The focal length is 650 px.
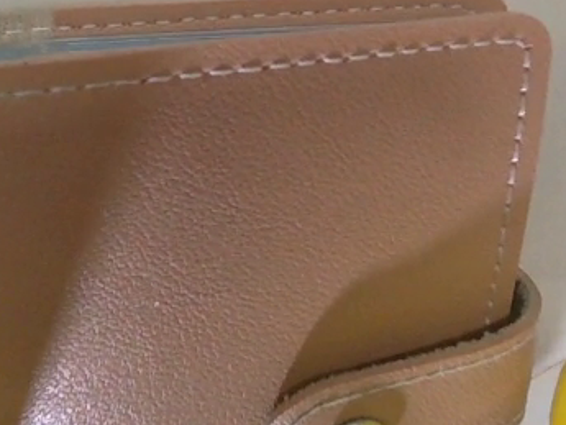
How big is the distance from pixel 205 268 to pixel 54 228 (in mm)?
17

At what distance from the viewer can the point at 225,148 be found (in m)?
0.067

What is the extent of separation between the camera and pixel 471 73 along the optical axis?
0.237ft

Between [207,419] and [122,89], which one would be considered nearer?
[122,89]

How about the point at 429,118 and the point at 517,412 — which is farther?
the point at 517,412

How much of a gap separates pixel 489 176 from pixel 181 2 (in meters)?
0.044

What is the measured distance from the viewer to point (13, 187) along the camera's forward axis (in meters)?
0.062

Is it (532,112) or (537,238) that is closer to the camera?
(532,112)

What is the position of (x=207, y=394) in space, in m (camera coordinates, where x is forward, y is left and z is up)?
(0.080, 0.009, -0.022)

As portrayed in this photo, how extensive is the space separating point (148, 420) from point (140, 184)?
0.031m

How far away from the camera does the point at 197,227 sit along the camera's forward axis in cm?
7.0

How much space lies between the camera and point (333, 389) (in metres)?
0.084

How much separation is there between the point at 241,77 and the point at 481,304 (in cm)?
4.7

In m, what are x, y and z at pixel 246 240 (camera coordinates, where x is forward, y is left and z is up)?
(0.072, 0.004, -0.003)

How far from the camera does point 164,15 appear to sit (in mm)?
79

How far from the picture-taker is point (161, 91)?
0.203ft

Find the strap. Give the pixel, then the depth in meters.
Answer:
[461,379], 0.090 meters

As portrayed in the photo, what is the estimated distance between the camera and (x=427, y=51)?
6.9 centimetres
